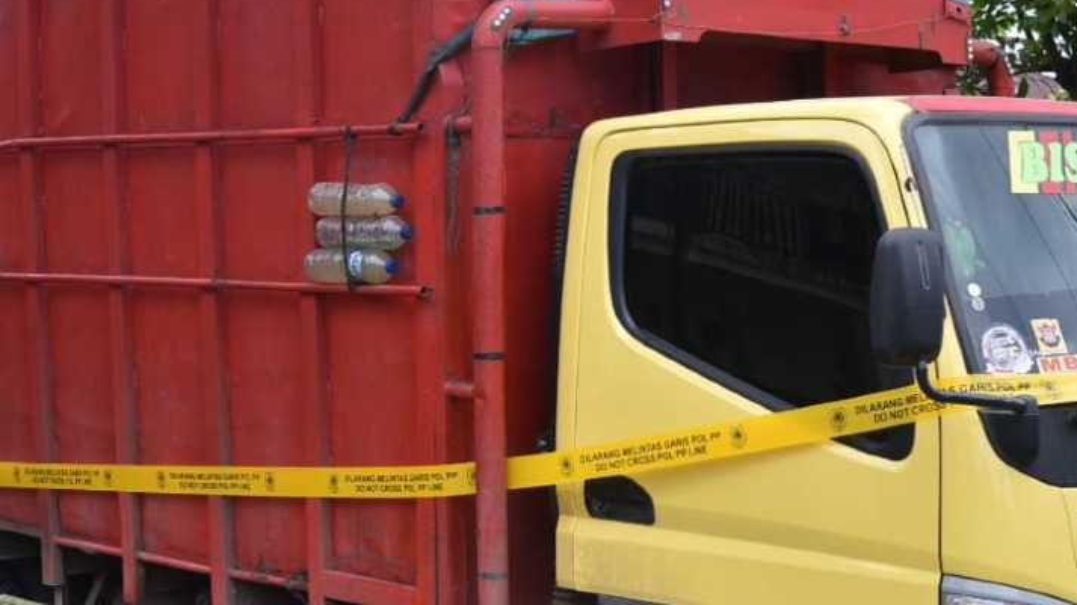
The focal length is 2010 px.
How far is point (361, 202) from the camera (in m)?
5.20
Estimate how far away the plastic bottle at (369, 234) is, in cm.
517.6
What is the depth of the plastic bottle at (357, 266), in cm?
520.3
